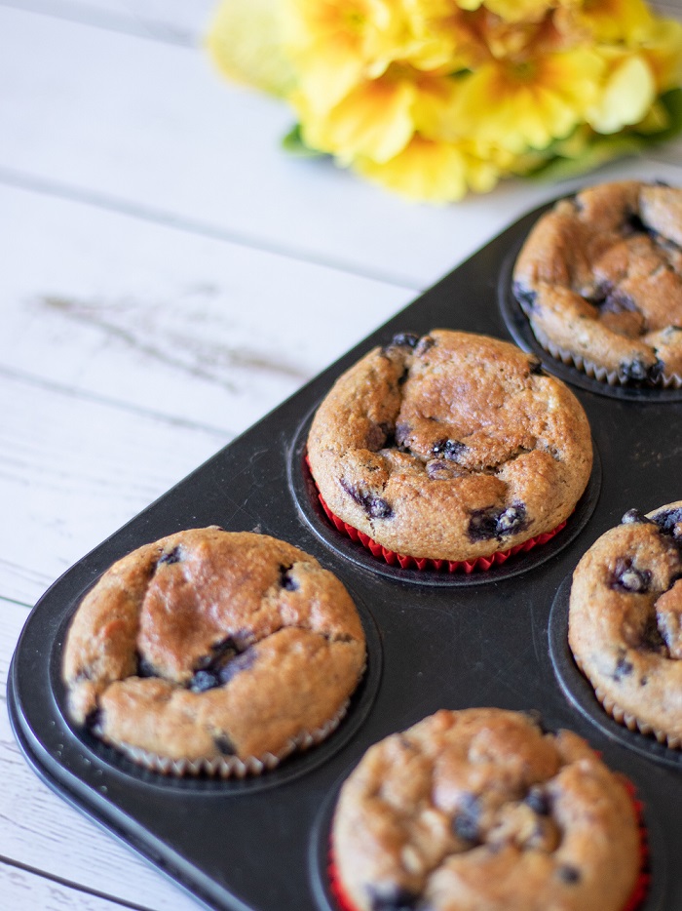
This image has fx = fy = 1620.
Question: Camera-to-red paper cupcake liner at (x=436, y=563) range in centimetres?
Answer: 39.7

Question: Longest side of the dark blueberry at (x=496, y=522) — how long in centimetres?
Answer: 1.4

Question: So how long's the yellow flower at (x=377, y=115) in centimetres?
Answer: 5.0

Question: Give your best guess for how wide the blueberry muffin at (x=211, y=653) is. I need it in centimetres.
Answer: 6.9

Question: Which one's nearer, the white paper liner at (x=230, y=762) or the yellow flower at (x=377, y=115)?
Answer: white paper liner

